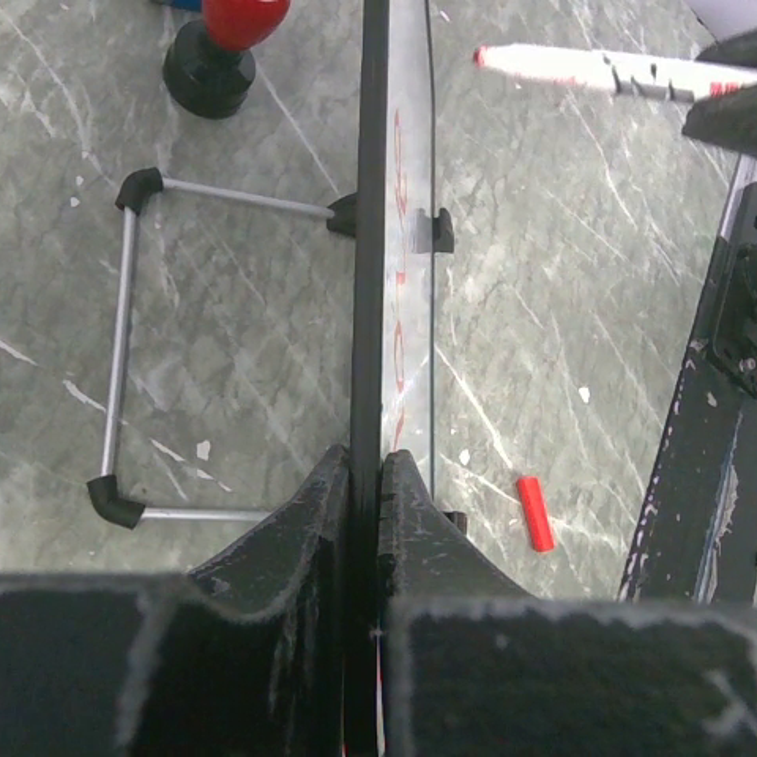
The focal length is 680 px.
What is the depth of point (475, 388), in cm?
38.3
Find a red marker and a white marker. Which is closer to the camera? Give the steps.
Red marker: at (529, 488), depth ≈ 37.8 cm
White marker: at (650, 78), depth ≈ 17.4 cm
Depths: 17.4 < 37.8
Closer to the camera: white marker
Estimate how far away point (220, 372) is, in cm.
30.8
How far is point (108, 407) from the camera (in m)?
0.28
